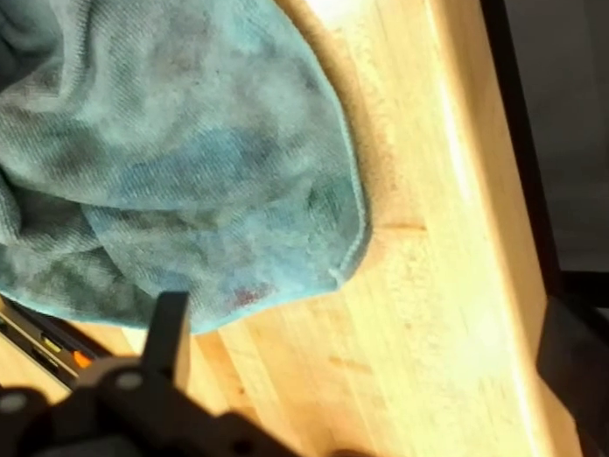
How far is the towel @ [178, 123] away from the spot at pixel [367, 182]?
~0.090 metres
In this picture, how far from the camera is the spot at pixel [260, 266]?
~0.319 metres
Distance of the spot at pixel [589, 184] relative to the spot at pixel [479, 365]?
~1.046 metres
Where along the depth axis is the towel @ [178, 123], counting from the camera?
~0.290 metres
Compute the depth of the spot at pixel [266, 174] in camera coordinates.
~0.275 metres
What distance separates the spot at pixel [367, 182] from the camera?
~0.269 metres
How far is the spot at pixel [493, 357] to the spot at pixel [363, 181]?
~0.095 metres
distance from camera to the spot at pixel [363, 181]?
~0.270 metres
